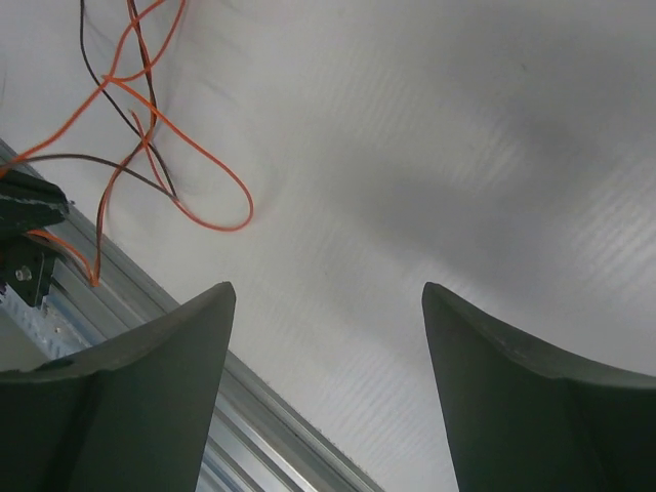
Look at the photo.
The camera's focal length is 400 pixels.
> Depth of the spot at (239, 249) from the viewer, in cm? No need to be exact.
25 cm.
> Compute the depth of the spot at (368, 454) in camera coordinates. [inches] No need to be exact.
9 in.
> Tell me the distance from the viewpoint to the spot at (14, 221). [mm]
170 mm.
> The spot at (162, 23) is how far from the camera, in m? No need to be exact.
0.24 m.
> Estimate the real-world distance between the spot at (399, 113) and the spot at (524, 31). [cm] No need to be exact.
6 cm.
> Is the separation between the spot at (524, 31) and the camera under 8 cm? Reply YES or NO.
NO.
